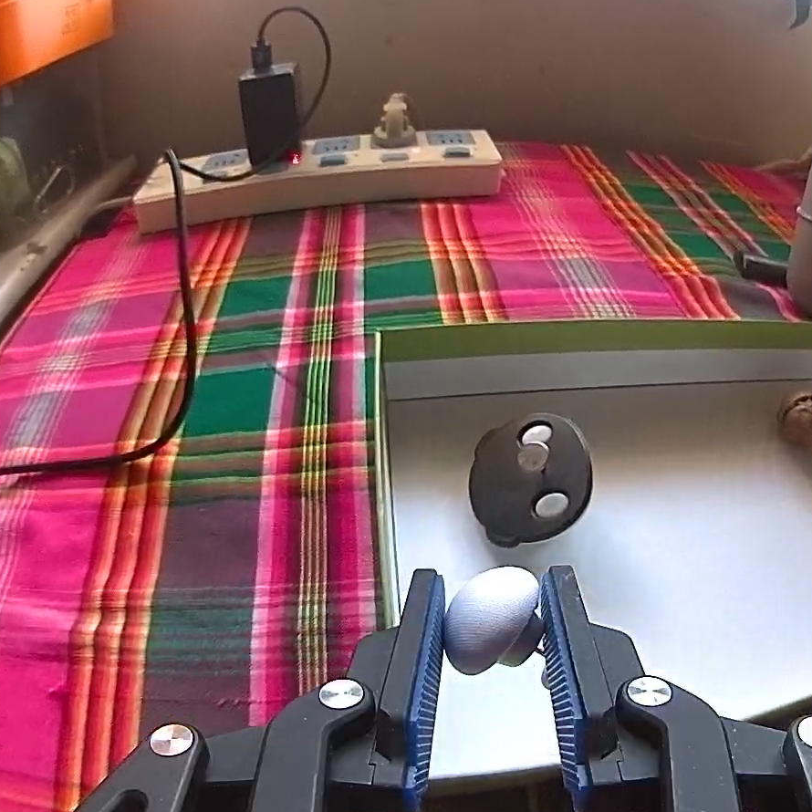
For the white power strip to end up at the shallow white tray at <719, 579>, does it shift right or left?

Right.

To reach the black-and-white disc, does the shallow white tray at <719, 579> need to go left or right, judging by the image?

Left.

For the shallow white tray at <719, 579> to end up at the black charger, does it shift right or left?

Left.

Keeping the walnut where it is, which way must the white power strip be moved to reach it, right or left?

Right.

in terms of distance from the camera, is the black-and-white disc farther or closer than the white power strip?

Closer.

